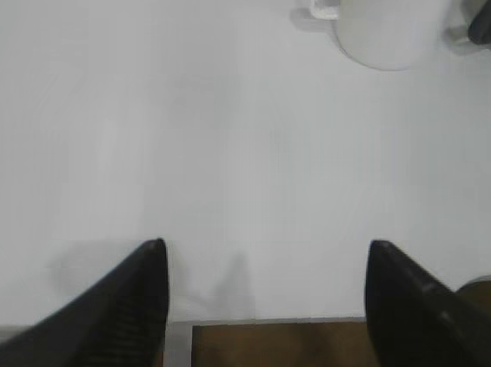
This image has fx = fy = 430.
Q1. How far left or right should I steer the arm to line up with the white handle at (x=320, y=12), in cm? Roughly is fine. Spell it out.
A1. right: five centimetres

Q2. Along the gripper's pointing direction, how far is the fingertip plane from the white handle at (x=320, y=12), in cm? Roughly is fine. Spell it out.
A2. thirty-one centimetres

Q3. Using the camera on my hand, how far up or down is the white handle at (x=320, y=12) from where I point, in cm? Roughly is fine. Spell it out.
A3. up: six centimetres

